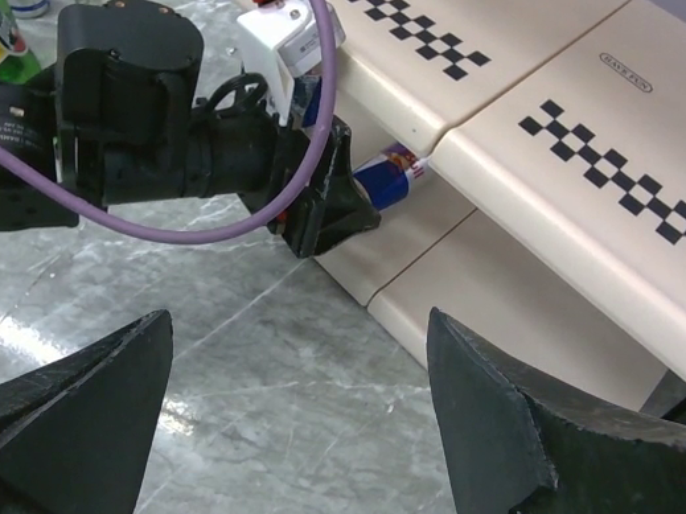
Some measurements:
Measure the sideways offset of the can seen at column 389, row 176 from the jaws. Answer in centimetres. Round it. right: 7 cm
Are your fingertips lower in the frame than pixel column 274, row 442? no
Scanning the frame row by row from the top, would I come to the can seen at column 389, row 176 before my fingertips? yes
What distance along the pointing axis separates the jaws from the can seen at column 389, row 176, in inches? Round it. 11 in
